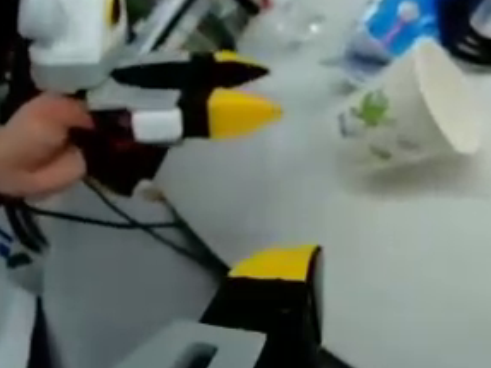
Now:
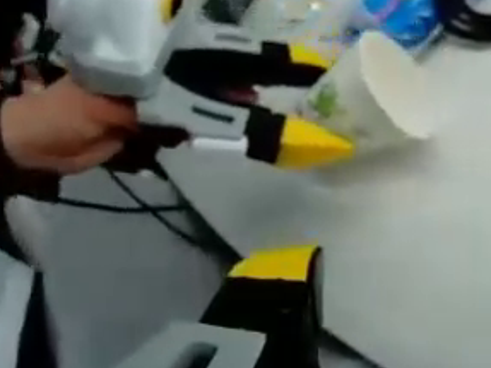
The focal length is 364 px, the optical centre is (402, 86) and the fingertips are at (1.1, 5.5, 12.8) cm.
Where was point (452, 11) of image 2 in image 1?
[458, 34]
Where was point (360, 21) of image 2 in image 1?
[362, 44]
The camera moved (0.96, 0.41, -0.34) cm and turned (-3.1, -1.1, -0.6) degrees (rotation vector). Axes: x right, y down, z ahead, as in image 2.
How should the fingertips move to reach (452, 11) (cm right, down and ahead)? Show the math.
Same point in image 1: (458, 34)
Lens distortion: small
With the camera's turn undone = (458, 34) rotated by (3.1, 1.1, 0.6) degrees = (466, 14)
Parallax in x = 466 - 452 = 14 px
Pixels from centre = 466 - 402 = 64 px
Depth = (focal length * move right - pixels from centre * move ahead) / parallax = (364 * 0.96 - 64 * (-0.34)) / 14 = (349.44 - (-21.76)) / 14 = 371.2 / 14 = 26.5 cm
Right of the camera ~ 3.7 cm
Down from the camera ~ -5.6 cm
From the fingertips = (right, down, depth) - fingertips = (3.7, -5.6, 26.5) - (1.1, 5.5, 12.8) = (2.6, -11.1, 13.7) cm
Would the fingertips close on that exact spot? no
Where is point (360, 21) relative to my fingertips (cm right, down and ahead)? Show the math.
Same point in image 1: (362, 44)
Lens distortion: too large to triangulate
Depth ~ 30.8 cm
Right of the camera = (x - centre x) * depth / focal length = (360 - 402) * 30.8 / 364 = -3.6 cm
Down from the camera = (y - centre y) * depth / focal length = (21 - 86) * 30.8 / 364 = -5.5 cm
From the fingertips = (right, down, depth) - fingertips = (-3.6, -5.5, 30.8) - (1.1, 5.5, 12.8) = (-4.7, -11.0, 18.0) cm
Would the fingertips close on that exact spot? no
